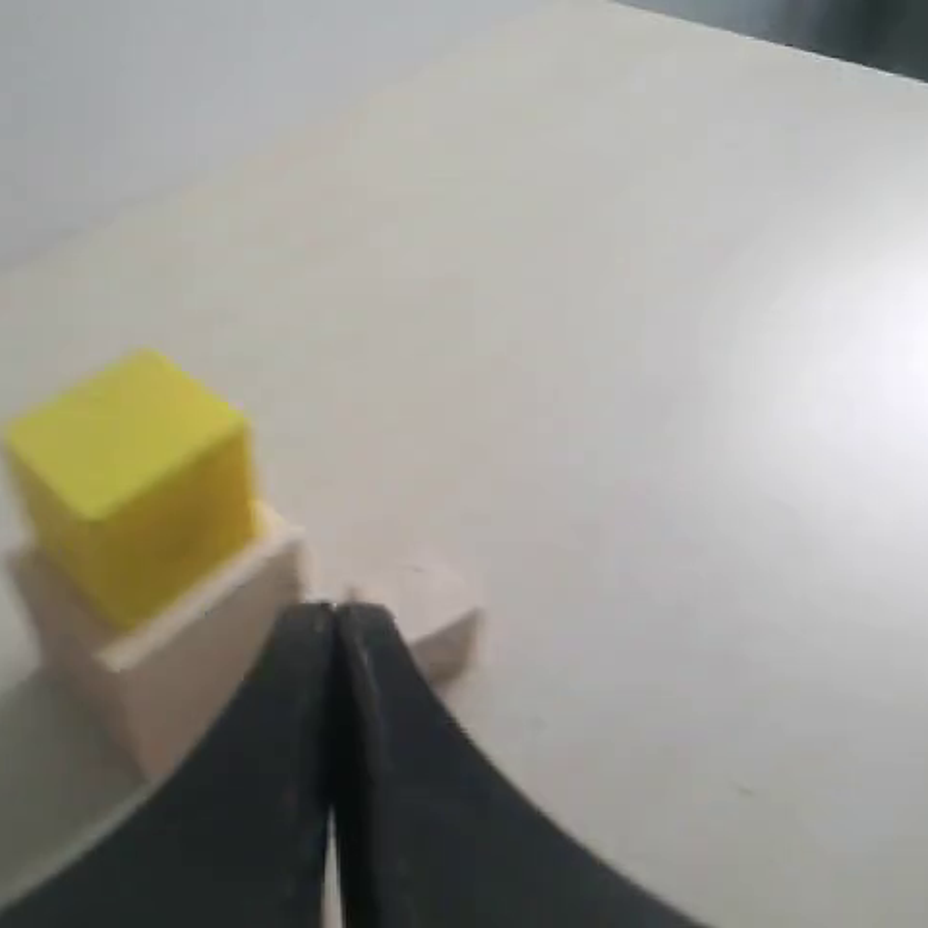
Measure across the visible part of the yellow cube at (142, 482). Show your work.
Real span ≈ 7.7 cm
Opposite edges: (85, 381), (198, 579)
Apparent span = √((198 − 85)² + (579 − 381)²) = 228 px
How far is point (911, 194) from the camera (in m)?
0.661
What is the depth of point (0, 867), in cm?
34.9
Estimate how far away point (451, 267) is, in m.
0.627
